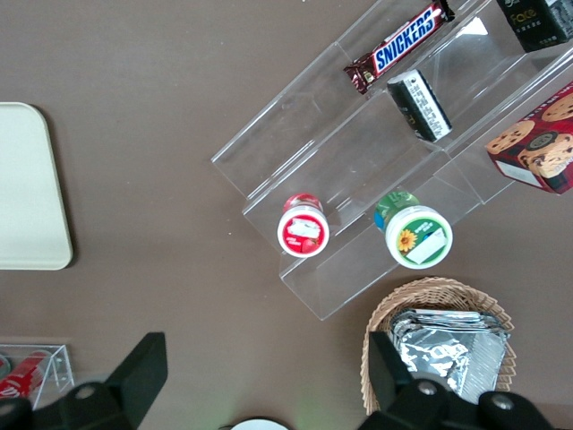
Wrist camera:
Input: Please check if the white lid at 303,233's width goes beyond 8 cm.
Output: Nope
